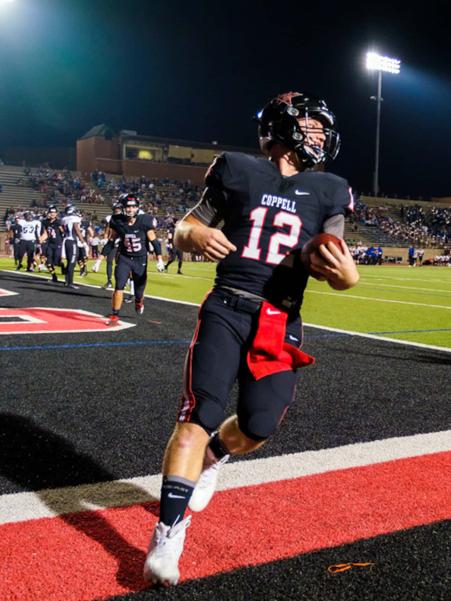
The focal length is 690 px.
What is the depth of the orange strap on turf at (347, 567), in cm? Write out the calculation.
Edges: (327, 571), (371, 562)
Real size ≈ 17.0 cm
Apparent size = √((371 - 327)² + (571 - 562)²) = 45 px
Distance = focal length × real size / apparent size = 690 × 17.0 / 45 = 260.7 cm
